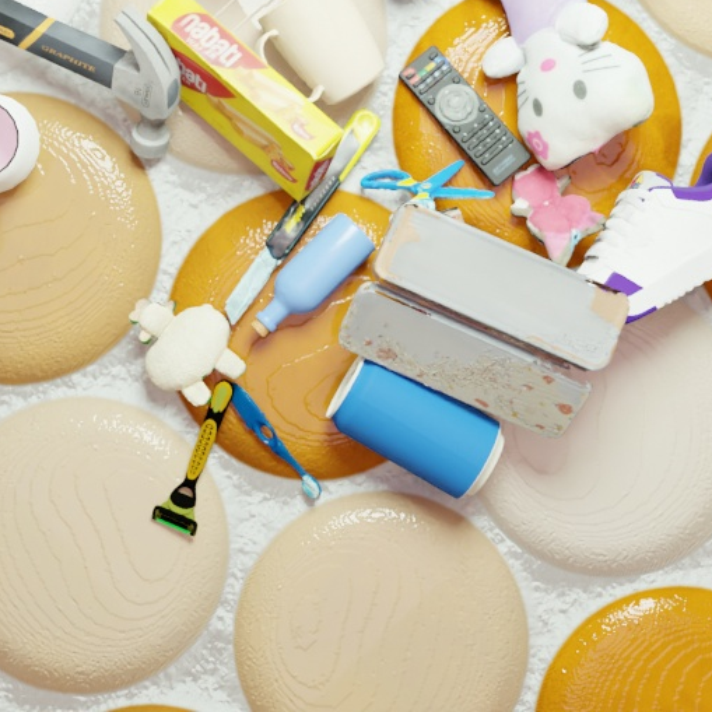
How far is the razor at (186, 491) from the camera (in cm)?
116.7
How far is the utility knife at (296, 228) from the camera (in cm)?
117.7
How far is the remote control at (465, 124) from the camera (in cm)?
119.0
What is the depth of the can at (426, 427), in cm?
114.5
